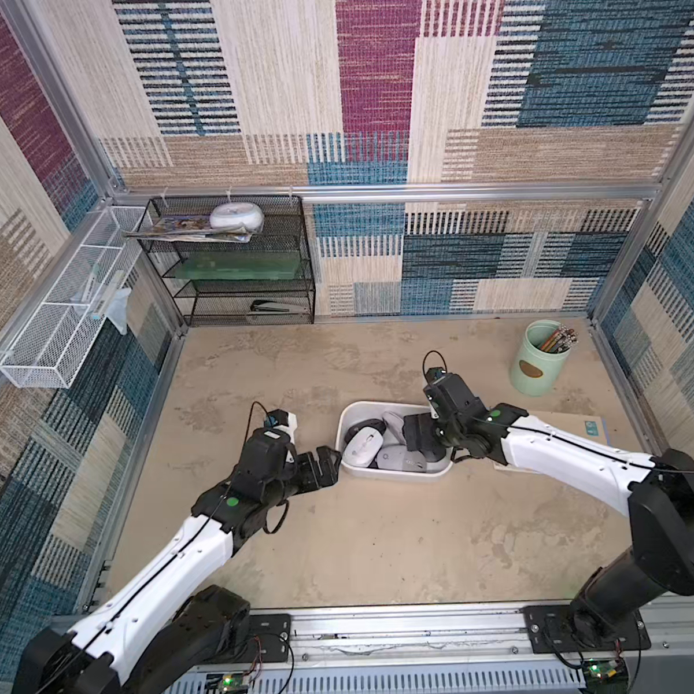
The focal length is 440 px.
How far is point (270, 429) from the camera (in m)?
0.669
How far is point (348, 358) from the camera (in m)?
1.144
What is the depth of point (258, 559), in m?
0.837
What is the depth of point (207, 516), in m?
0.563
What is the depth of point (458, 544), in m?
0.854
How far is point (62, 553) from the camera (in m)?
0.804
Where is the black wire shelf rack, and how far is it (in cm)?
(210, 288), 117.1 cm
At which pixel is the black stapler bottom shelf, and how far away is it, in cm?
(273, 305), 111.6 cm
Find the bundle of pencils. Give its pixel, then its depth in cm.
(562, 339), 94.1 cm
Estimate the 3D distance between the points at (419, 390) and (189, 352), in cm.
61.4
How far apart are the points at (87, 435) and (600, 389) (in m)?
1.146
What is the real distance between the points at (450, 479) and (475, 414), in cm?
29.5
